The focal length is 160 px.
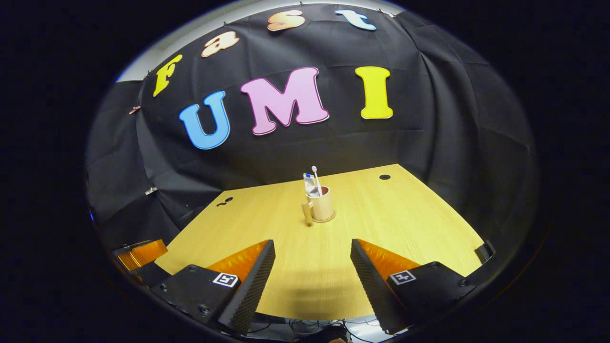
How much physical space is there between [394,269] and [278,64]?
80.8cm

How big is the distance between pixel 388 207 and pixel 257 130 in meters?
0.664

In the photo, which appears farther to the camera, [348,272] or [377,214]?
[377,214]

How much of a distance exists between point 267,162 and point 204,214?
462mm

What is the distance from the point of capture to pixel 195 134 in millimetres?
663

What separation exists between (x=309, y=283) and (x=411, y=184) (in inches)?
22.36

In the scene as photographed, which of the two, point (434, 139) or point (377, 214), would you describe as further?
point (434, 139)

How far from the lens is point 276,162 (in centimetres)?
77.9

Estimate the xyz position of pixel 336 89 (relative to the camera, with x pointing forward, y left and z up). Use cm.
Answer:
(58.5, -13.7, 43.8)

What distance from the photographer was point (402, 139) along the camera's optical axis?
67.7cm

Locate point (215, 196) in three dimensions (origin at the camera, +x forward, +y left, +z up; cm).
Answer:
(88.1, 59.5, -15.5)

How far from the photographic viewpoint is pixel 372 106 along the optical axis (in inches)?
23.88

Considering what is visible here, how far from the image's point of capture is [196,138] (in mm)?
677

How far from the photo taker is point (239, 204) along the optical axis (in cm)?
68.2

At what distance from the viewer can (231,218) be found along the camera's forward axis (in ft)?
1.883

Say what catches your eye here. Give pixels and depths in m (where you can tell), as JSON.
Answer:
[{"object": "light wooden table", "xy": [405, 214], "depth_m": 0.391}, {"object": "slim white toothbrush", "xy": [314, 171]}, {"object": "tan cylindrical cup", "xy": [323, 206], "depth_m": 0.449}]

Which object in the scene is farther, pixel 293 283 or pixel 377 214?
pixel 377 214

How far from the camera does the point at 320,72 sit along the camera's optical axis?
1.784 feet
